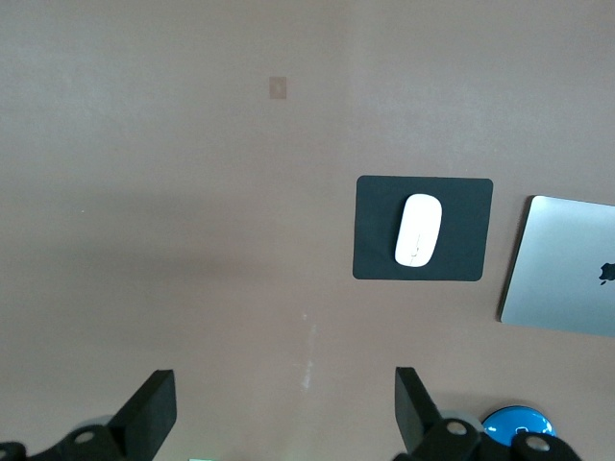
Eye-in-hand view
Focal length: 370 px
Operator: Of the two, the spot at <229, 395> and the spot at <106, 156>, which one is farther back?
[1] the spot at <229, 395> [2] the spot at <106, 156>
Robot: 1
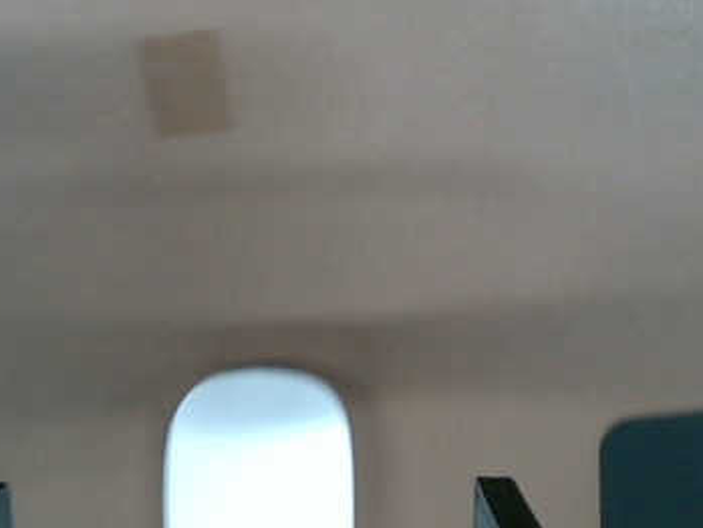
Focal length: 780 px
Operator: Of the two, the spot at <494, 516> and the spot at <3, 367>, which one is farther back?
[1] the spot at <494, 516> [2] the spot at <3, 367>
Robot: 2
